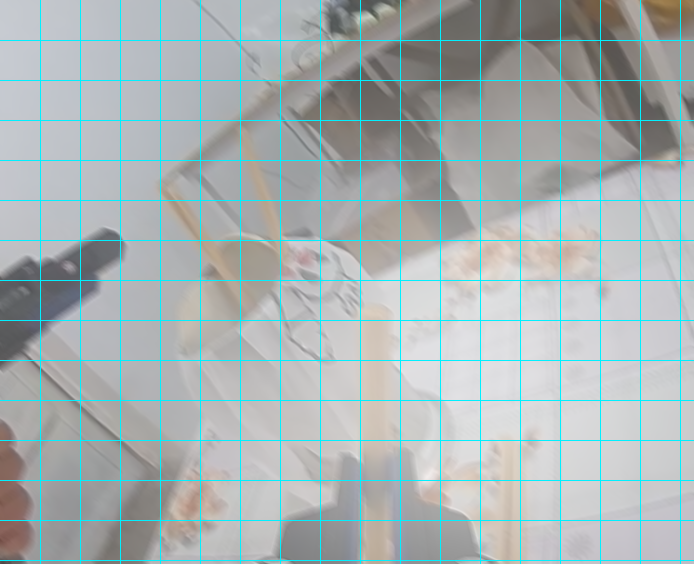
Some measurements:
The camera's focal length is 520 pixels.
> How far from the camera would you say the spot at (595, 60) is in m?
Approx. 1.34 meters.
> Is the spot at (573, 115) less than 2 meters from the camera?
Yep.
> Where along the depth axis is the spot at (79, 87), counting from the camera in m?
Approx. 1.73 meters.
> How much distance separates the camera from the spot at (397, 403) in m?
Approx. 0.33 meters.
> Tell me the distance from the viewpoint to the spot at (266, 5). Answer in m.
Approx. 2.23 meters.
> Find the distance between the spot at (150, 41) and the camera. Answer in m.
Approx. 2.05 meters.
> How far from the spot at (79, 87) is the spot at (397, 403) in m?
Approx. 1.95 meters.
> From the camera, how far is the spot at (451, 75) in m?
Approx. 1.74 meters.
